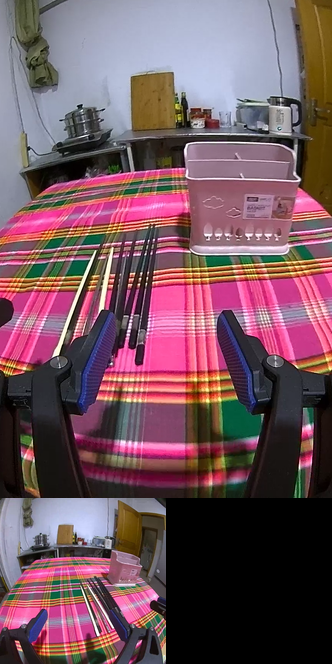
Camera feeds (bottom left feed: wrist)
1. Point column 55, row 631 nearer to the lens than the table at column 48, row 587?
Yes.
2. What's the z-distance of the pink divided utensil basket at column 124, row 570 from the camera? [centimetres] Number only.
29.5
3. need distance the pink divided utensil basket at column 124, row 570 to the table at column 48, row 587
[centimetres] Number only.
31.3
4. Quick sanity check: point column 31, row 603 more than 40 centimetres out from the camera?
No.
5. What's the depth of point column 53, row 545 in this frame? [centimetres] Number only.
133.4
